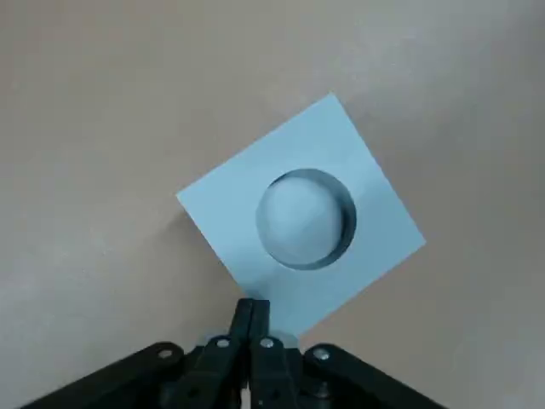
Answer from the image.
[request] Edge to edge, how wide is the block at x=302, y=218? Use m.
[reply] 0.089 metres
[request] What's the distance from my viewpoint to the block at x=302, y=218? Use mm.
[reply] 173 millimetres
